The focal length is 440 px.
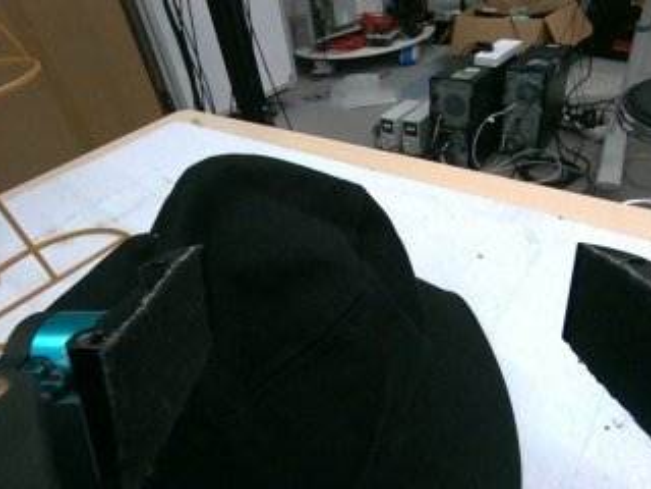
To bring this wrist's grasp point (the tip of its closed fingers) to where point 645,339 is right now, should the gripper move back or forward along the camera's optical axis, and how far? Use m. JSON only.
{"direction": "back", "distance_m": 0.038}

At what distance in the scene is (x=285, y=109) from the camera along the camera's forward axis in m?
2.487

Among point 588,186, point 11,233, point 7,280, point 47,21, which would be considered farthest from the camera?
point 47,21

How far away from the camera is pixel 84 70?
1792 millimetres

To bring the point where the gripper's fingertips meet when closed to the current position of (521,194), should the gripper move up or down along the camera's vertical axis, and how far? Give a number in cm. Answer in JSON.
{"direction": "up", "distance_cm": 5.6}

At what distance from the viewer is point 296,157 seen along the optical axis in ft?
1.750

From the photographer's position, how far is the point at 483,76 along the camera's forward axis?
1489 millimetres

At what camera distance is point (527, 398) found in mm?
251

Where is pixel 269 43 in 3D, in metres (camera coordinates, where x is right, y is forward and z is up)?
(-0.313, 2.497, 1.130)

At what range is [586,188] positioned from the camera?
4.798 feet

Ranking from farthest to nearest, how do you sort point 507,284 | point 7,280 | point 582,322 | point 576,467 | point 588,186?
1. point 588,186
2. point 7,280
3. point 507,284
4. point 576,467
5. point 582,322

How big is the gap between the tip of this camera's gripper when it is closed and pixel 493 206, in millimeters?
322

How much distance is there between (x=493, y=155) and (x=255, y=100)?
3.024 ft

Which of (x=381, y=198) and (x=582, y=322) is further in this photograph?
(x=381, y=198)

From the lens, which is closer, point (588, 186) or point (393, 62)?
point (588, 186)

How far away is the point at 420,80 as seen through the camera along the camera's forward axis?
2509mm

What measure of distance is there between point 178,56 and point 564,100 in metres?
1.654

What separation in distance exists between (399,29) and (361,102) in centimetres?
83.6

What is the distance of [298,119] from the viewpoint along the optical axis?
2355 mm

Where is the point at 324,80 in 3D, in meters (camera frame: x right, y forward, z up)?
(-0.003, 2.791, 1.034)

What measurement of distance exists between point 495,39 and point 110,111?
193.4 centimetres

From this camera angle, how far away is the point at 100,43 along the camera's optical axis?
5.925 feet

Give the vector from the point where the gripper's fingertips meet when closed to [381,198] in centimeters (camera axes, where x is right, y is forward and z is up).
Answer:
(4.3, 32.5, 5.4)

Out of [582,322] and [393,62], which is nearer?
[582,322]

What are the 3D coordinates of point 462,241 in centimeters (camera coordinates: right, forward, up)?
(11.6, 36.8, 0.2)

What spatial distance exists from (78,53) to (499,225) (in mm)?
1923

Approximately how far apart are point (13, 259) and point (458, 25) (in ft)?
8.232
